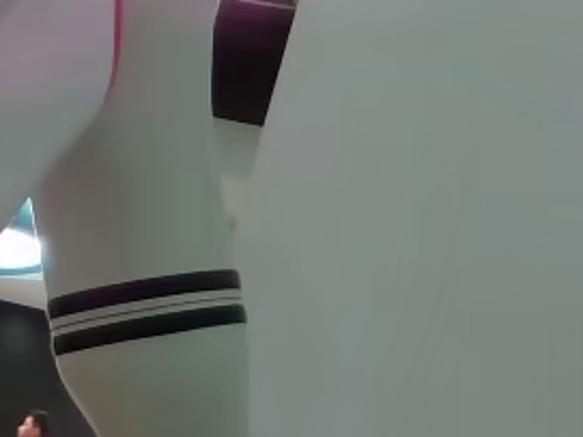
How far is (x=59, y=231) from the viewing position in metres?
0.453

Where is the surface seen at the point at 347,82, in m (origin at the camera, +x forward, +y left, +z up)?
(0.811, -0.035, 0.084)

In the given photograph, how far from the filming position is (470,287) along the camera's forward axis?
76.6 centimetres

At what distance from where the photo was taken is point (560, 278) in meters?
0.761

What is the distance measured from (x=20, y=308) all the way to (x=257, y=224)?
4949 millimetres

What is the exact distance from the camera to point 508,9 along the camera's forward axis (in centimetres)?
81.3

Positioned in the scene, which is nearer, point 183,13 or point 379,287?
point 183,13

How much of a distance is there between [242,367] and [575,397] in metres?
0.327

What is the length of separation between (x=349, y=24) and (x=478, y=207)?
14.4 cm

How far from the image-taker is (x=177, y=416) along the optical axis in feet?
1.493

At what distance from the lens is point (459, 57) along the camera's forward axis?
808 millimetres

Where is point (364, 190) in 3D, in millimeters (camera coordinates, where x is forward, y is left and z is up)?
(790, -44, 17)

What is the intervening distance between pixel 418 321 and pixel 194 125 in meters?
0.333

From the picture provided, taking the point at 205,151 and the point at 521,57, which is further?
the point at 521,57

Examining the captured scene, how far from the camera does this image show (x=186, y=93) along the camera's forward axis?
1.502ft

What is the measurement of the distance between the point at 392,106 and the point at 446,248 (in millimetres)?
97

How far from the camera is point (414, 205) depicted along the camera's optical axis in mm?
784

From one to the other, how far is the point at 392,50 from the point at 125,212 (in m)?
0.398

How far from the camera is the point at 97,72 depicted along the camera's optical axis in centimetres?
39.2

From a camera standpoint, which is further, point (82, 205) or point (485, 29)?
point (485, 29)

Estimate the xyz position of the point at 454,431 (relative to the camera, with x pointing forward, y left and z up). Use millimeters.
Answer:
(745, -94, -123)
